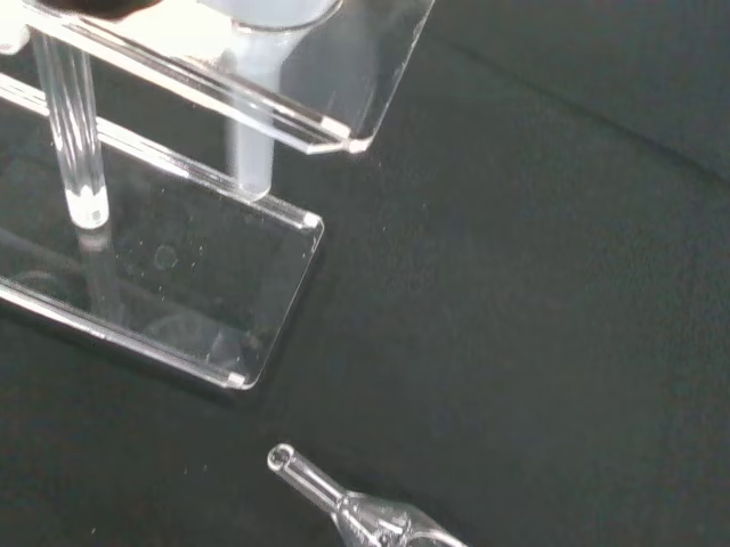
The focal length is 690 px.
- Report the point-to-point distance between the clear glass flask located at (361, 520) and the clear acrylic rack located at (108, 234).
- 17.3 centimetres
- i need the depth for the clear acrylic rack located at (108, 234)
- 32.5 centimetres
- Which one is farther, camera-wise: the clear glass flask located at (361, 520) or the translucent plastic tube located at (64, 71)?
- the clear glass flask
